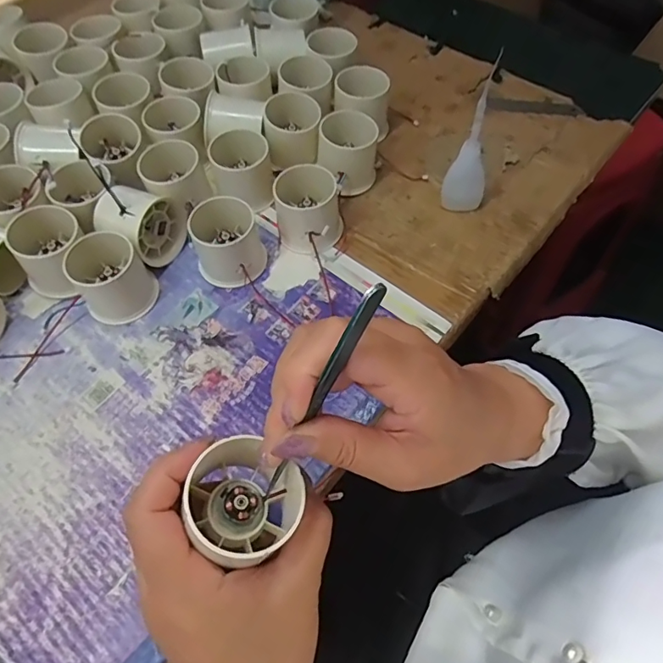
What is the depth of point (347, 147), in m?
0.420
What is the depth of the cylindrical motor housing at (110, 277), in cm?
38.9
